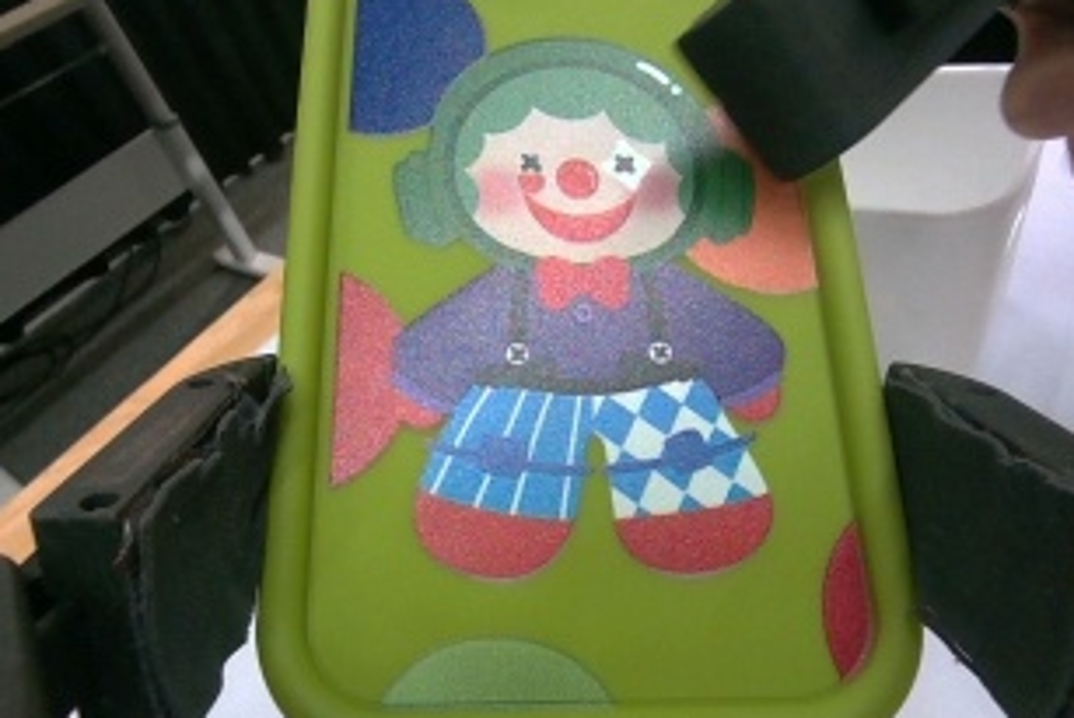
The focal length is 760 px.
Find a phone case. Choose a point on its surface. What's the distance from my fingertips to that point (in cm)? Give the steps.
Where the fingertips would meet: at (572, 429), depth ≈ 11.4 cm
Phone case: at (585, 565), depth ≈ 8.1 cm
Ahead = object depth − fingertip depth = 8.1 − 11.4 = -3.3 cm
Right of the fingertips ≈ -0.1 cm
Down from the fingertips ≈ 1.2 cm
Distance = √(ahead² + right² + down²) = √((-3.3)² + (-0.1)² + 1.2²) = 3.5 cm
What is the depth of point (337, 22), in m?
0.100
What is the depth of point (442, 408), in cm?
8.6
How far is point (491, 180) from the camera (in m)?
0.095
